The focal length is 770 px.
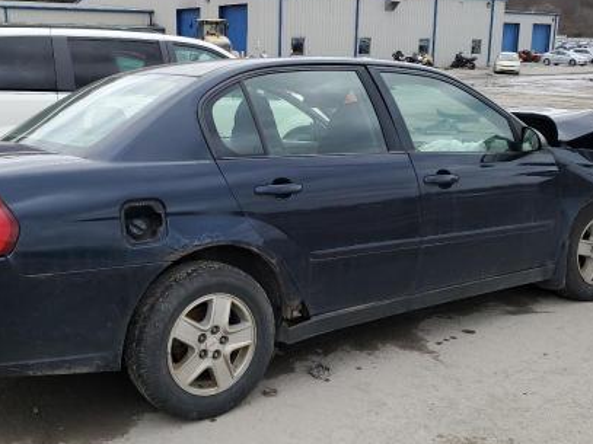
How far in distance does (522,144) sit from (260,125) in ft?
6.13

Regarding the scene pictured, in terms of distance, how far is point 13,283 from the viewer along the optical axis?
290 centimetres

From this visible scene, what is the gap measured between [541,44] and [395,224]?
74.2 metres

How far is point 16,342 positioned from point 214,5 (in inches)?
1912

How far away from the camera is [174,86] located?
145 inches

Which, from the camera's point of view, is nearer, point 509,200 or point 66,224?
point 66,224

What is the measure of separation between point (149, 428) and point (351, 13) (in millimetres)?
50627

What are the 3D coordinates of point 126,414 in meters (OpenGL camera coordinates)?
(-0.79, -0.89, -3.50)

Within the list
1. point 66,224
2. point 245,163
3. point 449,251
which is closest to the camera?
point 66,224

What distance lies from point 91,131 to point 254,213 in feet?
2.91

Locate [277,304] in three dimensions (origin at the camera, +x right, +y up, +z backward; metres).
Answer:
(-0.09, -0.40, -3.71)

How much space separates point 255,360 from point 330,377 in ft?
1.88

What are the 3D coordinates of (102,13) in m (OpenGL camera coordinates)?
(-13.09, 14.07, -51.34)

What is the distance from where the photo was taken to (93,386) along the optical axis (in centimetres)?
378

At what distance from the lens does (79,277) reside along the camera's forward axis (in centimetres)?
303

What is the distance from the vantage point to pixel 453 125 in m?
4.54

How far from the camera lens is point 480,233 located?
14.5ft

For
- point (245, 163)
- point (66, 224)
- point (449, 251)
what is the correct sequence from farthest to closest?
point (449, 251)
point (245, 163)
point (66, 224)

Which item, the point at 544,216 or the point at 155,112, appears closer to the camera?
the point at 155,112

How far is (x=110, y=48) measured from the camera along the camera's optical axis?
6.95m

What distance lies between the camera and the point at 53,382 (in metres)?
3.82

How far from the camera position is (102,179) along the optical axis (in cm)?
313
